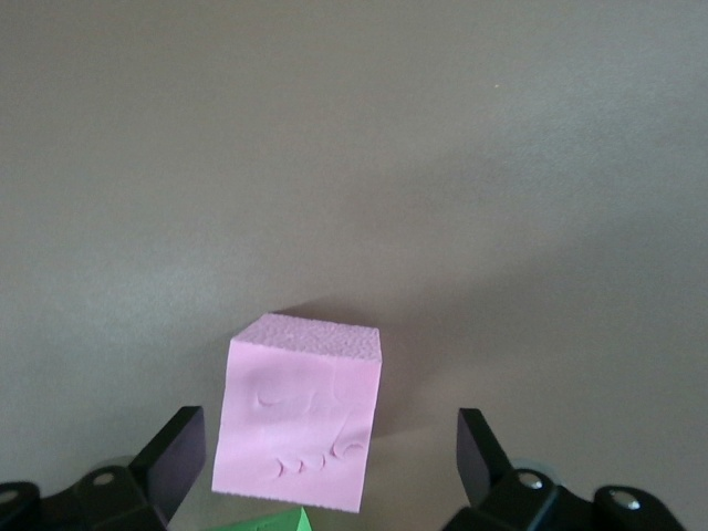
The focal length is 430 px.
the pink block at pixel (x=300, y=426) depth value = 6.6in
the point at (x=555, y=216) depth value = 8.6in
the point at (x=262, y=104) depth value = 8.5in
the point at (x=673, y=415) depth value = 8.8in
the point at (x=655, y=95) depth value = 8.4in
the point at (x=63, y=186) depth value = 8.7in
